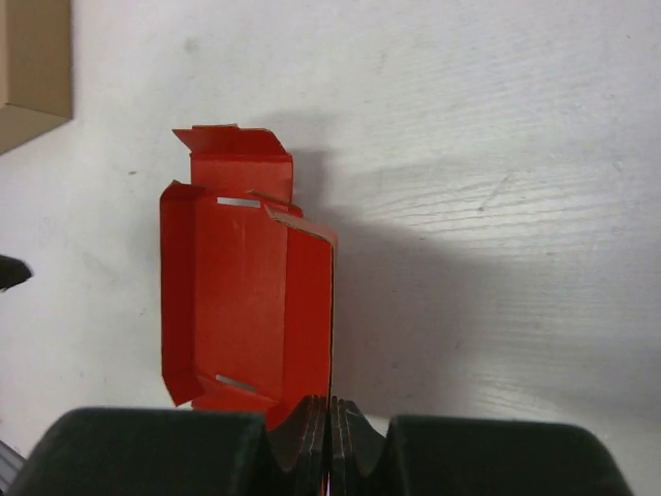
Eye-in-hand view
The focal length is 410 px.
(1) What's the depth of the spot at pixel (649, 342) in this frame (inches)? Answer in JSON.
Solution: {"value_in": 6}
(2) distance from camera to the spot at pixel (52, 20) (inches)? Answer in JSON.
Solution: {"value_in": 17}
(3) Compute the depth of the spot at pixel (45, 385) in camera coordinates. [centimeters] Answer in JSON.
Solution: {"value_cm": 49}
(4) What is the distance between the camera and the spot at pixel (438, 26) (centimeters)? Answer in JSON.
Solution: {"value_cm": 20}
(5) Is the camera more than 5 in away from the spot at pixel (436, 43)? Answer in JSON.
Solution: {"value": true}
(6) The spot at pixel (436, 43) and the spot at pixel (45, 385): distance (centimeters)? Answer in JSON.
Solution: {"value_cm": 56}
